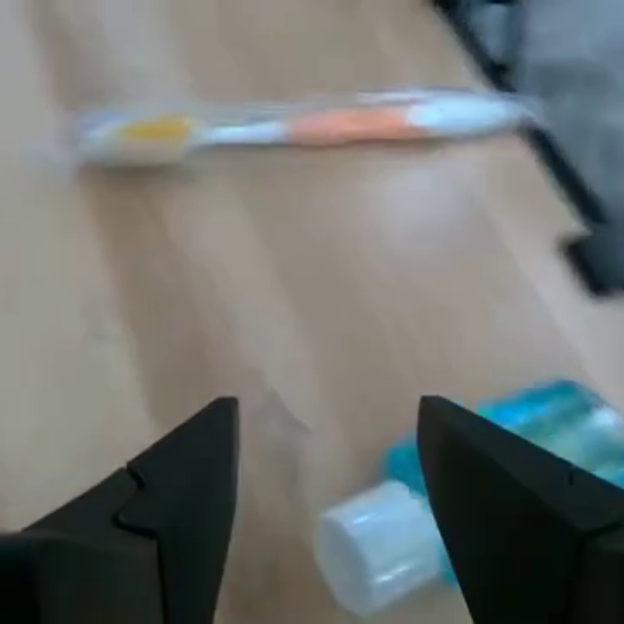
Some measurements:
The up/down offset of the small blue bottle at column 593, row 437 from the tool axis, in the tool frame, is 27 millimeters down.
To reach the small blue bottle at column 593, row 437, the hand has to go right.
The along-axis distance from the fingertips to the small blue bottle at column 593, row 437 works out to 36 millimeters.
